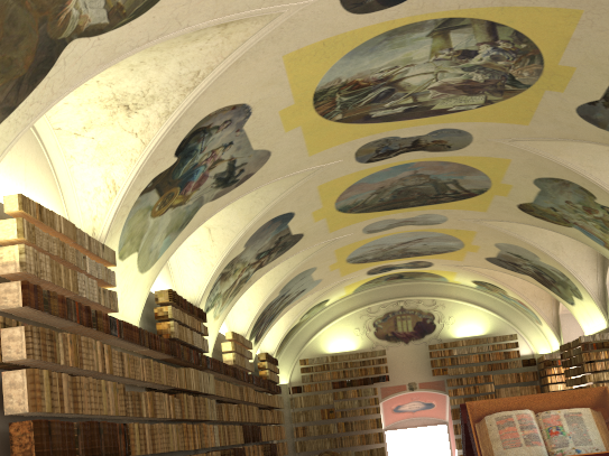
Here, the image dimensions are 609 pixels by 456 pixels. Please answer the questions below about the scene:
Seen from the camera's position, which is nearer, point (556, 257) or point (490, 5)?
point (490, 5)

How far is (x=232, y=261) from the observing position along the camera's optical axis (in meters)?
23.1

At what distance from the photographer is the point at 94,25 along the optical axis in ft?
34.8

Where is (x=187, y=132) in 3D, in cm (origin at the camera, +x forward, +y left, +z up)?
(1489, 175, 142)

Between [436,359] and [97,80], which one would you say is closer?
[97,80]

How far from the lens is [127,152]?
47.1 feet

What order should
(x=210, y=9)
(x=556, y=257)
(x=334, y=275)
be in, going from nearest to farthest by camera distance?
(x=210, y=9)
(x=556, y=257)
(x=334, y=275)

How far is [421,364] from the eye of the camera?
39.2 meters

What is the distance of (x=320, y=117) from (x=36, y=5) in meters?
8.52

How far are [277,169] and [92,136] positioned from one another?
5.82m

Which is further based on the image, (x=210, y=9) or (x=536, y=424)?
(x=210, y=9)

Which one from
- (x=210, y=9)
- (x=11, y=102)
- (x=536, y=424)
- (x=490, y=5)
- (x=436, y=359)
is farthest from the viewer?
(x=436, y=359)

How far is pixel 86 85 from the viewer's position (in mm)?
13218

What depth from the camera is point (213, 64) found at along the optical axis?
13.6 metres

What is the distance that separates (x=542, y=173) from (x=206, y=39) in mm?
11301

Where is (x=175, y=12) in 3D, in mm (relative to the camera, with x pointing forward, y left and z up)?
(11556, 1493, 2483)

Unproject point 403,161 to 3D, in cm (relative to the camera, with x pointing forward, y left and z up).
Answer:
(2196, -215, 144)

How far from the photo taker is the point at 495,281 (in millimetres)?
36760

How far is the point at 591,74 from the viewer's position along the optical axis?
16269 millimetres

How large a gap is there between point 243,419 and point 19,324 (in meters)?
15.4

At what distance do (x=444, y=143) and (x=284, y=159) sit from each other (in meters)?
3.82

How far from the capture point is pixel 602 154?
68.1 feet

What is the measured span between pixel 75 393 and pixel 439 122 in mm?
10183
